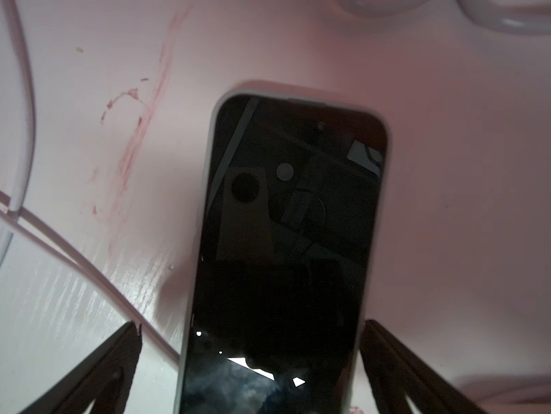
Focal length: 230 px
Query: Gripper-to-dark phone at 291,233 alignment offset, please.
Result: 0.019 metres to the right and 0.032 metres up should do it.
Query: Would moving the gripper 0.053 metres in its pointing direction leave it still before the dark phone at 291,233? (yes/no)
Result: no
